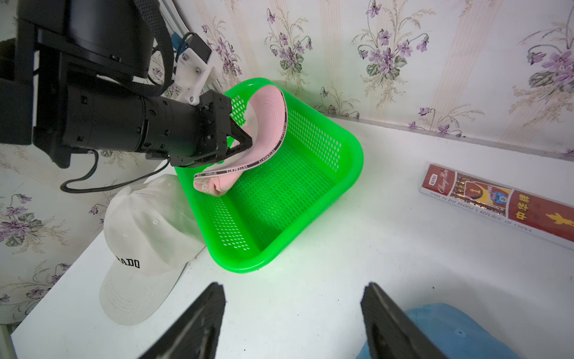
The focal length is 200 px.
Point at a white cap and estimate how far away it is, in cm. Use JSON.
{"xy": [154, 240], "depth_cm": 33.4}
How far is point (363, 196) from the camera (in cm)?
36.4
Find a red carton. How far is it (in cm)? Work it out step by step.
Pixel: (515, 208)
Edge pixels: (496, 220), (509, 187)
Span in the image = sqrt((509 - 496)^2 + (220 - 187)^2) = 35 px
True span ≈ 5.2 cm
Distance = focal length * true span / span in the image = 200 * 5.2 / 35 = 29.7 cm
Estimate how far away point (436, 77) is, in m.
0.350
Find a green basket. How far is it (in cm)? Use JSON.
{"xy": [252, 221], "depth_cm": 39.6}
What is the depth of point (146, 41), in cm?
15.4
